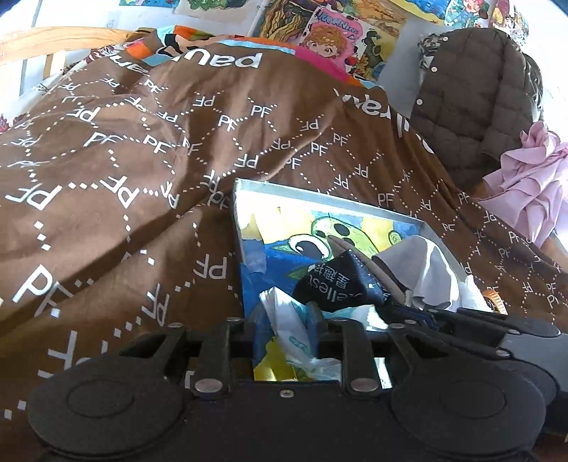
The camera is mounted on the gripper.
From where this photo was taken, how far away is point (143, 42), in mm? 475
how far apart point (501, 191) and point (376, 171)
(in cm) 35.4
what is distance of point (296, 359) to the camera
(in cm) 12.8
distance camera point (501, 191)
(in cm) 49.0
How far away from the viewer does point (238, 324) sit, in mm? 100
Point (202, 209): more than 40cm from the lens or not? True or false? false
